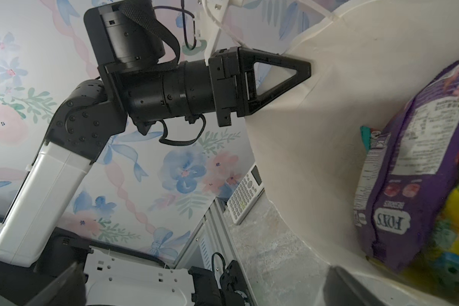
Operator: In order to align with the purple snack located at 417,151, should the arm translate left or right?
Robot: right
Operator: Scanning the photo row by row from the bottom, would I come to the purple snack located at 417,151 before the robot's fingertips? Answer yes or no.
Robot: no
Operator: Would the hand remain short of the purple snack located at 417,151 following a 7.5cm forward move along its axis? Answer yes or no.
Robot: yes
